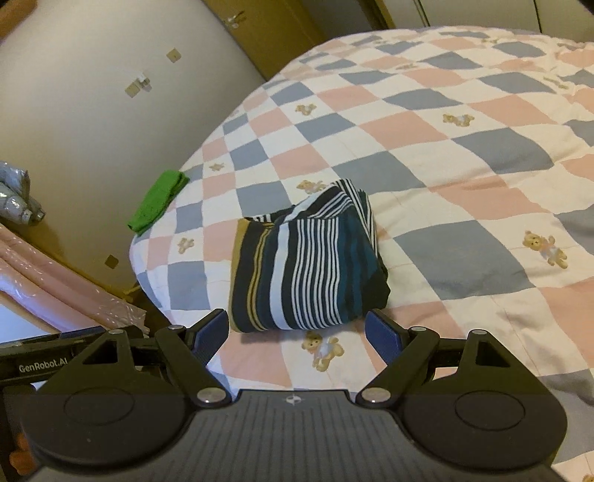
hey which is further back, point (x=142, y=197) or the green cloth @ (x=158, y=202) Point (x=142, y=197)
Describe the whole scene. A gripper's camera looks across a bed covered with a pink, grey and white checked sheet decorated with teddy bears. A folded cloth with dark, white and yellowish stripes lies just beyond the black jaws, and a small green cloth rests at the bed's left edge. Behind the bed are a pale wall with switches or sockets and a brown door.
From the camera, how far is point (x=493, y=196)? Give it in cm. 35.3 centimeters
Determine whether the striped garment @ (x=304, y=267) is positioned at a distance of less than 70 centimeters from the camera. Yes
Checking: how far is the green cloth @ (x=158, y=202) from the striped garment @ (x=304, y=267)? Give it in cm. 78.0 centimeters
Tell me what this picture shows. A black two-jawed gripper is positioned by a folded striped cloth lying on a checked bedspread with small teddy bears on it.
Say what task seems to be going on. The gripper seems to be handling or folding a striped cloth on a bed.
